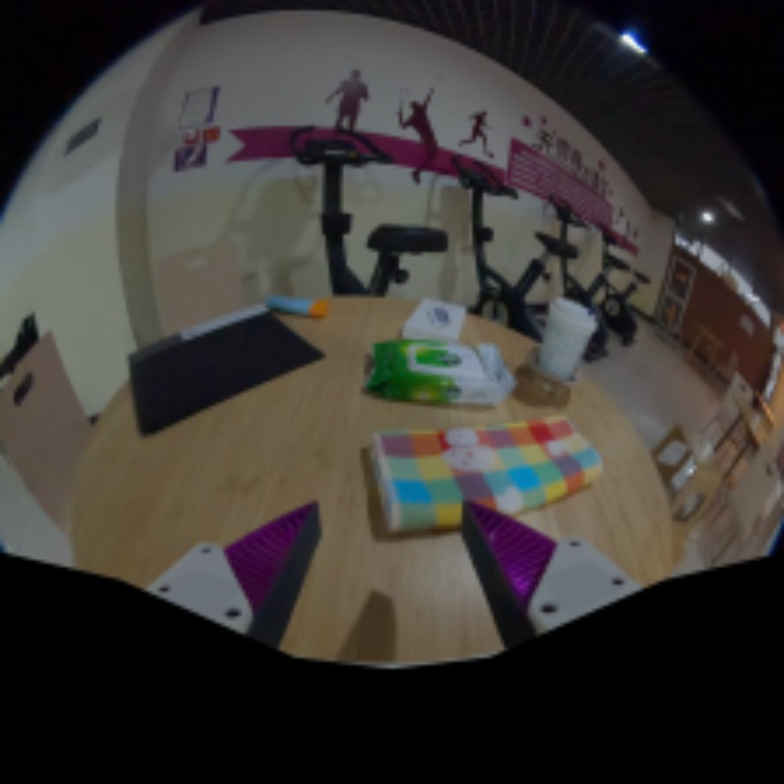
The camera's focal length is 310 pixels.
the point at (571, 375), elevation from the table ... 42 mm
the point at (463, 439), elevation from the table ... 21 mm
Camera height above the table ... 265 mm
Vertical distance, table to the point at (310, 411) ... 0 mm
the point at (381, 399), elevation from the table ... 0 mm
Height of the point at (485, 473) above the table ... 20 mm
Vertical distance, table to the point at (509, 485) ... 20 mm
